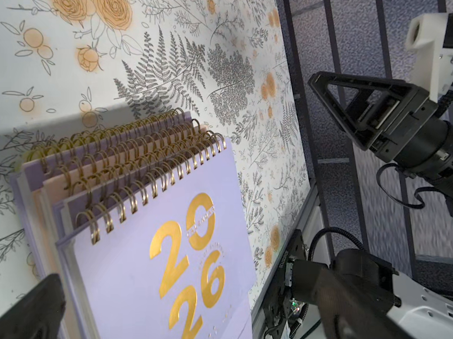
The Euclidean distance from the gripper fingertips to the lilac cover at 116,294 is 50 mm.
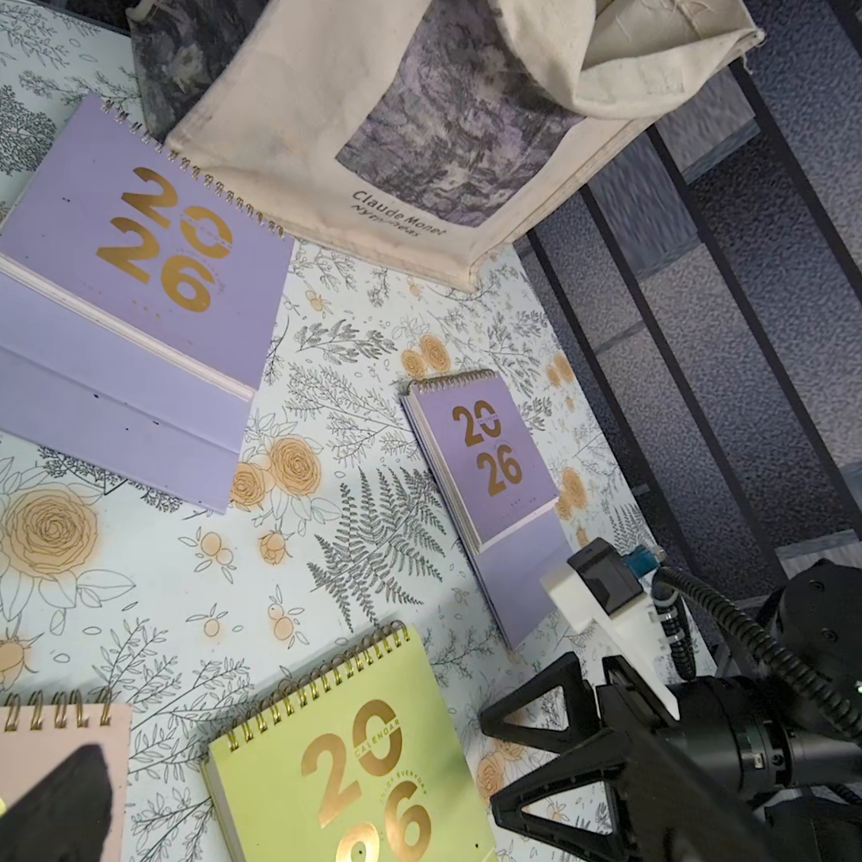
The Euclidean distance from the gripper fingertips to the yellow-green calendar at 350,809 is 219 mm.
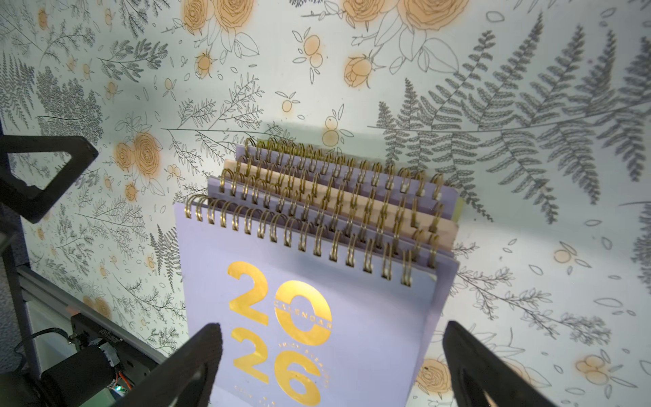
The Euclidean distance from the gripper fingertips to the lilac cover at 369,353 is 32 mm.
